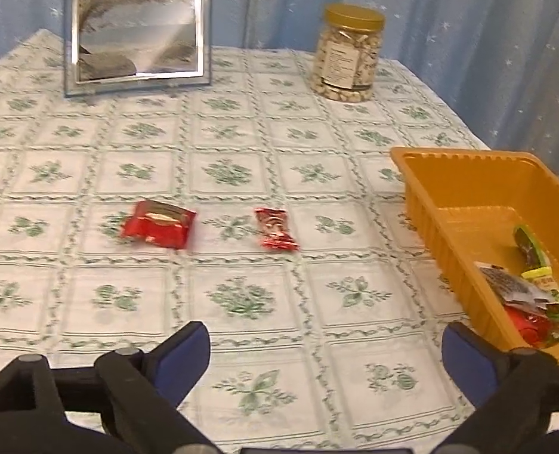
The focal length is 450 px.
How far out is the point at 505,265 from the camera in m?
0.42

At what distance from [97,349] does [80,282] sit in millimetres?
70

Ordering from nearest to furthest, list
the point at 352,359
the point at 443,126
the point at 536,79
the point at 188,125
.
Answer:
the point at 352,359 < the point at 188,125 < the point at 443,126 < the point at 536,79

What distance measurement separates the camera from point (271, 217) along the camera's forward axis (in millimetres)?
423

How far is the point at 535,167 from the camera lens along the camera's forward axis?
1.569ft

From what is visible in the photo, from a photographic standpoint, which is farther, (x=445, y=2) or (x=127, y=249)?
(x=445, y=2)

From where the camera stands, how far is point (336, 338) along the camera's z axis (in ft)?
1.11

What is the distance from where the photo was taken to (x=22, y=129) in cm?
50.7

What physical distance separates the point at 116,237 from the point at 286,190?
0.19 meters

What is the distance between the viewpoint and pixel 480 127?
41.63 inches

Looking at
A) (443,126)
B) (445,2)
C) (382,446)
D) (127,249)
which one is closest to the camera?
(382,446)

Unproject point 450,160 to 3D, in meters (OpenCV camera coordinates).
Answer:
(0.187, -0.074, 0.463)

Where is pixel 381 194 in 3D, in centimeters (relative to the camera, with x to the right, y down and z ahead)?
(11.5, -3.7, 49.6)

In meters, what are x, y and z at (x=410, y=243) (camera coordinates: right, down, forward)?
(0.132, 0.017, 0.438)

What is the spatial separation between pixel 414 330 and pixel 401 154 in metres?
0.19

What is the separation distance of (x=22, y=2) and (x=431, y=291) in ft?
2.97

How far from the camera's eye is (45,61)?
2.194 feet

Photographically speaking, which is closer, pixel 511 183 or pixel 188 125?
pixel 511 183

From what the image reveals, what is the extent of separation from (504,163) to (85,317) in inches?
18.57

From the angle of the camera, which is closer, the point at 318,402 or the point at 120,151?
the point at 318,402

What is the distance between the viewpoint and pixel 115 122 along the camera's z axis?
0.54 metres

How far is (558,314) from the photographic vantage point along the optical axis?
346 mm

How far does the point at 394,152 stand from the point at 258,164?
0.15 m
